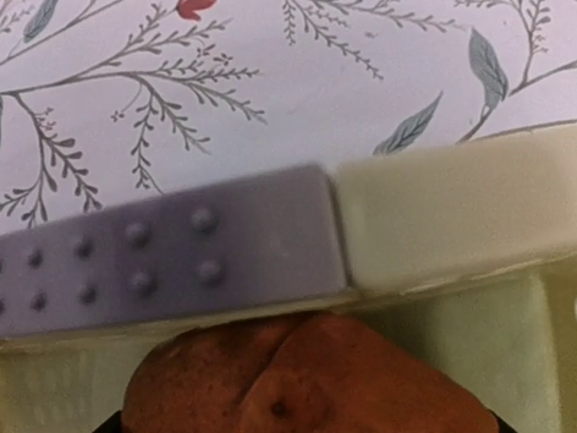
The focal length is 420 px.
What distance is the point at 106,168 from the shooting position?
0.427 feet

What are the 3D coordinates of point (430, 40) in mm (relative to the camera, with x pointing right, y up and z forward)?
(45, 57, 121)

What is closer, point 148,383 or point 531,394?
point 148,383

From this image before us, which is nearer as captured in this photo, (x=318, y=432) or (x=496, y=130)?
(x=318, y=432)

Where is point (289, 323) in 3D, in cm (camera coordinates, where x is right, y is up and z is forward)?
(0.0, -2.0, 7.8)

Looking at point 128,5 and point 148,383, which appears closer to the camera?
point 148,383

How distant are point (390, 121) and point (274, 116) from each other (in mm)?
35

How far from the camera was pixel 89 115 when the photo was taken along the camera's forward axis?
135mm

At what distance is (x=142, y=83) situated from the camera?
133 millimetres

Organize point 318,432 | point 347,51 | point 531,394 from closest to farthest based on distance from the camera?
point 318,432, point 531,394, point 347,51

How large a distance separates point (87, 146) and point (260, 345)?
0.100 meters

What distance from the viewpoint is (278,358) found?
7.2 cm

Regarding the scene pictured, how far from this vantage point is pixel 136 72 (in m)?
0.134

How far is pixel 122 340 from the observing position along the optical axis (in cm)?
11.7

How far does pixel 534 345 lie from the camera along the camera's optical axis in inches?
3.97

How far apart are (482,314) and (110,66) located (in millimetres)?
148

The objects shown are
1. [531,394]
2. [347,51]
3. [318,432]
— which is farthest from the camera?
[347,51]

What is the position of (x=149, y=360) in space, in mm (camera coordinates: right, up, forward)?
(-30, -31, 84)

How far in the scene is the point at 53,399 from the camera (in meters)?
0.118

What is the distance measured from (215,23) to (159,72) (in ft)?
0.084

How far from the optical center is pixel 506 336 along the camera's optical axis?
0.103 meters

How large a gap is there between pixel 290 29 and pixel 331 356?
10.4 cm

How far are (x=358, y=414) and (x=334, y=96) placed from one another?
0.091m
